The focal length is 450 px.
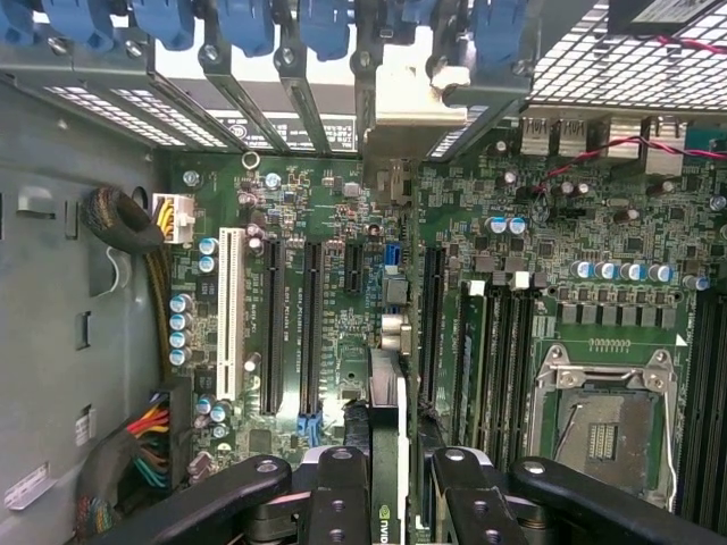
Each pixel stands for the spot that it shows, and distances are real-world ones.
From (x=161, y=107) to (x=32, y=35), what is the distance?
4.1cm

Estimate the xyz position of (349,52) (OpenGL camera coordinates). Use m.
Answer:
(-0.003, 0.059, -0.117)

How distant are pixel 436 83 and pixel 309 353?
15.3 cm

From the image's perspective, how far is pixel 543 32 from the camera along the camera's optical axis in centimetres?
12.7

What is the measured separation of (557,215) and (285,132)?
136 mm

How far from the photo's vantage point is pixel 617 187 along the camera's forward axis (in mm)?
227

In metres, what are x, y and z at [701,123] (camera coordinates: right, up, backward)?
(0.155, 0.071, -0.203)

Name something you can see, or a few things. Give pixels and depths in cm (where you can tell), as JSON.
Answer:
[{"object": "motherboard", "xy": [332, 195], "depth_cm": 22.8}, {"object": "gpu", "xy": [386, 397]}]

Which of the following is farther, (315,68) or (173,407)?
(173,407)

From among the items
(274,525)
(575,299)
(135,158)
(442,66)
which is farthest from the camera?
(575,299)

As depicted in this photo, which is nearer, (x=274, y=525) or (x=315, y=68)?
(x=274, y=525)

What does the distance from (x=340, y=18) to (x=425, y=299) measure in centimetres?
14.8

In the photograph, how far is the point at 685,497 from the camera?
238mm

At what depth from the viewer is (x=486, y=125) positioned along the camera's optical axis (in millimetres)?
155

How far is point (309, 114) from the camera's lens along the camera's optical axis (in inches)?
6.15

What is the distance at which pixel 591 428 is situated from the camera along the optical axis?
9.27 inches

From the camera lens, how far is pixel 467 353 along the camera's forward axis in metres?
0.232

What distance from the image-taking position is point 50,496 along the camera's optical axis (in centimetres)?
15.8
